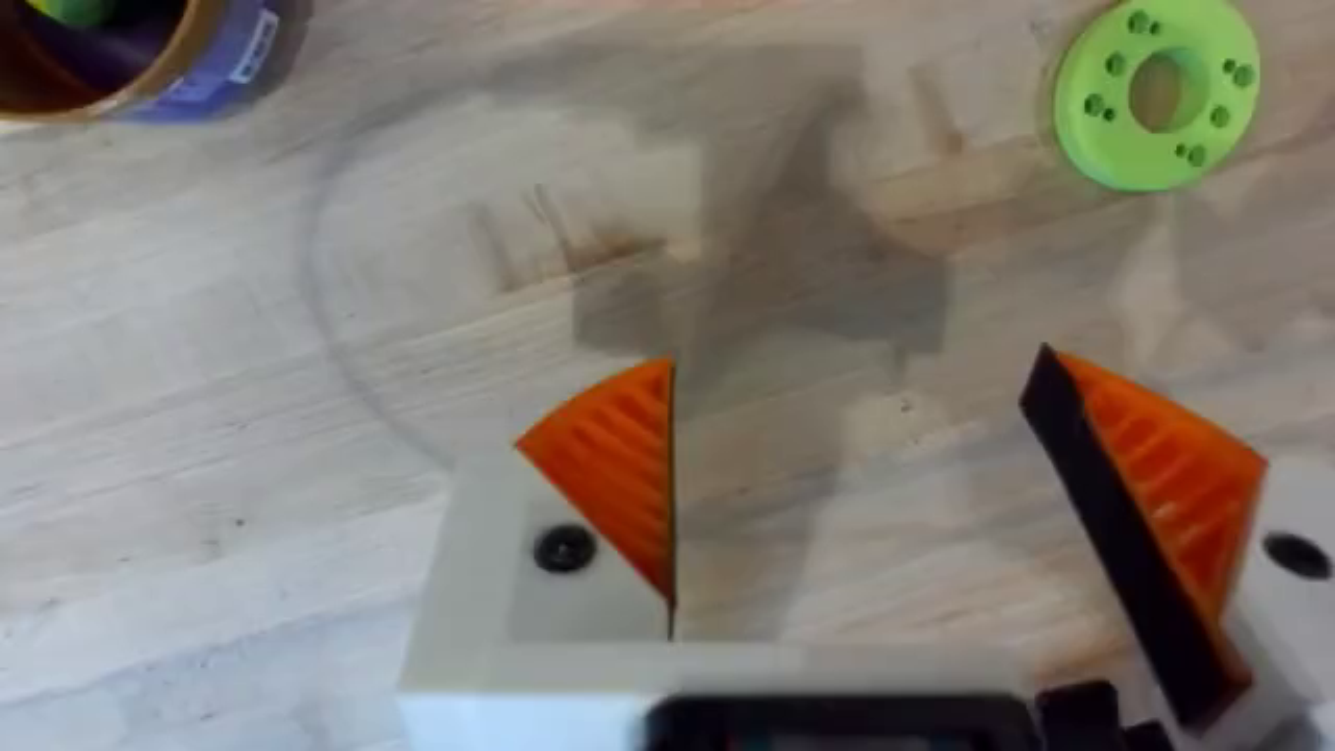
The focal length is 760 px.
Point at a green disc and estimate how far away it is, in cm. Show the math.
Position in the image: (1183, 32)
Opposite edges: (1056, 95), (1256, 95)
Size in the image = 1256 - 1056 = 200 px
Actual size: about 9.0 cm
Distance from the camera = focal length * actual size / size in the image = 760 * 9.0 / 200 = 34.2 cm
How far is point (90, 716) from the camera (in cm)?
40.6
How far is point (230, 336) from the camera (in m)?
0.380
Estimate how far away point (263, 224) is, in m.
0.372
